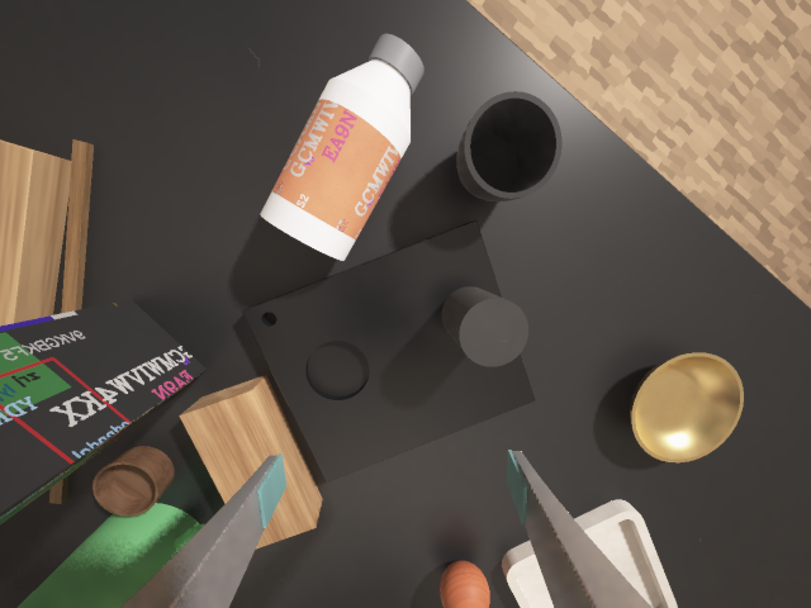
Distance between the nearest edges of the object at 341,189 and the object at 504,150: 2.9 centimetres
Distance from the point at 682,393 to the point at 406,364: 22.9 centimetres
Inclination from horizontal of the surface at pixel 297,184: 24 deg
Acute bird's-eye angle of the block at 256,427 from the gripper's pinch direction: 73 deg
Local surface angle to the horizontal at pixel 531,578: 0 deg
